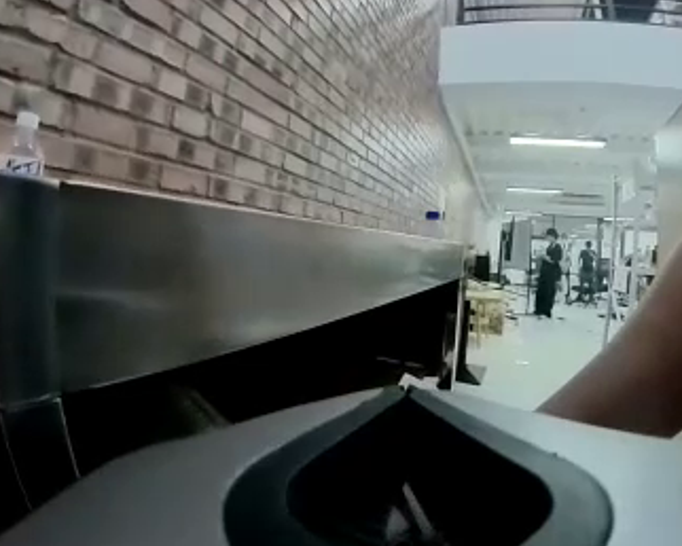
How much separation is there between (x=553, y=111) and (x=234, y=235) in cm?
342.4

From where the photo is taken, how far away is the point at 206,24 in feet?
1.90

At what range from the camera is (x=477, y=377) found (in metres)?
2.65

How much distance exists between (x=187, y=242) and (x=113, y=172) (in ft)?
1.68

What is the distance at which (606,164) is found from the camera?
3.38 metres

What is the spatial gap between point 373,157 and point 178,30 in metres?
1.04

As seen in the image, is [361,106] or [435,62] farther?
[435,62]

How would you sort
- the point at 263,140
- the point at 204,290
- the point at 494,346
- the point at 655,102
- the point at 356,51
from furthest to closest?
1. the point at 494,346
2. the point at 655,102
3. the point at 356,51
4. the point at 263,140
5. the point at 204,290

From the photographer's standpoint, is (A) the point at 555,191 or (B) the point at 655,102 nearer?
(B) the point at 655,102

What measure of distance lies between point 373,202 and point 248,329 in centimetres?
138.0

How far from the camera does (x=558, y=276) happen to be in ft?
14.17

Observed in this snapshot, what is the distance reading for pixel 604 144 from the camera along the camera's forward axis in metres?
2.83

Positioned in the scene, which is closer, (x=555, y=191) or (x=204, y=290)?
(x=204, y=290)

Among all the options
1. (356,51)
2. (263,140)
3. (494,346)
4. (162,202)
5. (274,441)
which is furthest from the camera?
(494,346)

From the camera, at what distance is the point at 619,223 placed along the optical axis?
2547mm

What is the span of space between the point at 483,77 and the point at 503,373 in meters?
2.73

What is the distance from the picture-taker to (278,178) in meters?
0.90

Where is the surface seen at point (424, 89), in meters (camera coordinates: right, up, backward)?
(0.571, 1.329, -2.026)

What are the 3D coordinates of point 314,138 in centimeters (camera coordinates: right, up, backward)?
(-9.8, 44.4, -101.5)

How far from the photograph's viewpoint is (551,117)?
256.1 cm

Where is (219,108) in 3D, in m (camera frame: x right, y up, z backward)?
(-0.290, 0.366, -0.672)

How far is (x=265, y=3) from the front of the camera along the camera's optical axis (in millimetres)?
698

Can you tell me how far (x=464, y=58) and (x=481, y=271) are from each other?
129.09 inches
